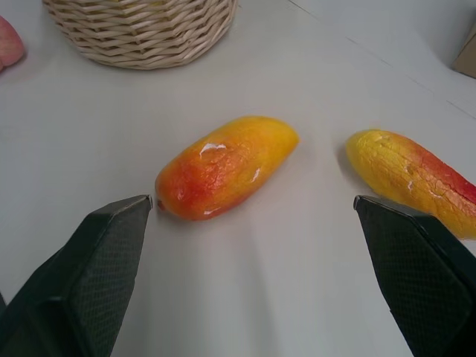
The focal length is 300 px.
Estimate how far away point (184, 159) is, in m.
0.20
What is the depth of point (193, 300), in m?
0.21
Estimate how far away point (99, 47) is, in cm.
26.8
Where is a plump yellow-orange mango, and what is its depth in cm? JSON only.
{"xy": [217, 172], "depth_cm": 19.8}
